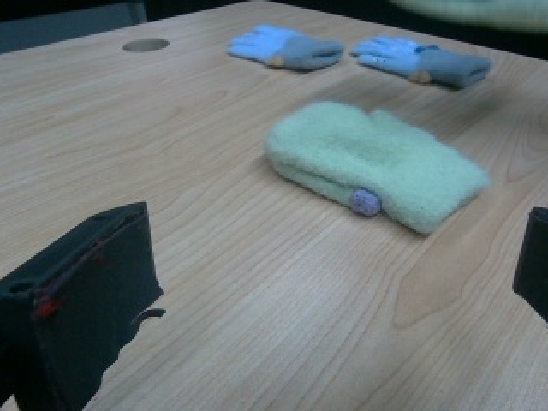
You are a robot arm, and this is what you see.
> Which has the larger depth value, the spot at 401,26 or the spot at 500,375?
spot at 401,26
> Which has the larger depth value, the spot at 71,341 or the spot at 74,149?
spot at 74,149
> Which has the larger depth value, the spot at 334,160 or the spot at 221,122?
spot at 221,122
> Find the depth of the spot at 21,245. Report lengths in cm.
18.3
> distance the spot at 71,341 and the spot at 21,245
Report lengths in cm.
14.4
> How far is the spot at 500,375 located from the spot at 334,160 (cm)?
11.9
